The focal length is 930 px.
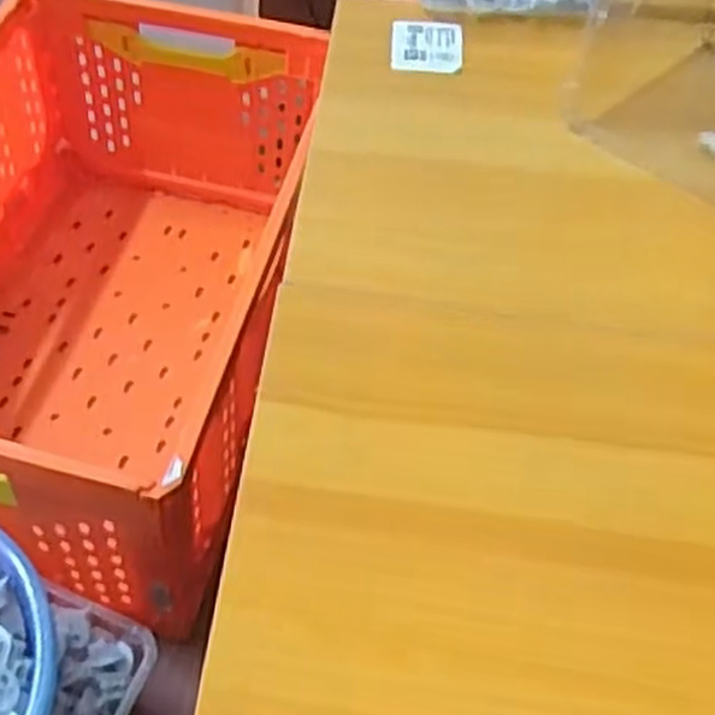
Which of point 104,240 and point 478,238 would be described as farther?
point 104,240

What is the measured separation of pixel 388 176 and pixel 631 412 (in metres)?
0.20

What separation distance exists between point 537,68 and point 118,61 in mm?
629

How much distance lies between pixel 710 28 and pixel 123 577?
0.64 metres

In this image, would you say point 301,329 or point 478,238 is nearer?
point 301,329

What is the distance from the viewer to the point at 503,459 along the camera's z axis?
48.6cm

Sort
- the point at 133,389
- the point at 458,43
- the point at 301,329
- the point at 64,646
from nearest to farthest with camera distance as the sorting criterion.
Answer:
the point at 301,329 < the point at 458,43 < the point at 64,646 < the point at 133,389

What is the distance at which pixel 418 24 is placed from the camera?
67.8cm

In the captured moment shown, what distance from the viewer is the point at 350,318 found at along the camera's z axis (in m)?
0.50

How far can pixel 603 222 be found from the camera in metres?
0.57

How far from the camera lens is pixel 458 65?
656 mm

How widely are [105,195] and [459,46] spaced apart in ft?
2.21

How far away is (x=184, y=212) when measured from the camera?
3.990 feet

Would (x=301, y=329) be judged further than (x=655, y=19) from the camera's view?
No

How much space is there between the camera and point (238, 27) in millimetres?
1044

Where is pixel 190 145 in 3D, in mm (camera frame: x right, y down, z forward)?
(-218, -278, 1187)

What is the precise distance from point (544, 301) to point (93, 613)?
0.46m

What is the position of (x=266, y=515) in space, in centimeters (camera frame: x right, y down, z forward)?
(-4.3, 7.4, 43.0)

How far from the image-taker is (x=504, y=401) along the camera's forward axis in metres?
0.50

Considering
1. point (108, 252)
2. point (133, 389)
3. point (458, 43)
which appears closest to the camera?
point (458, 43)

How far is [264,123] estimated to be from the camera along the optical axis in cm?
114.6

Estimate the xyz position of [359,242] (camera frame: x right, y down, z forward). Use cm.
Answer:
(0.0, -6.6, 53.2)

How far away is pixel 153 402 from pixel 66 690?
0.40 m
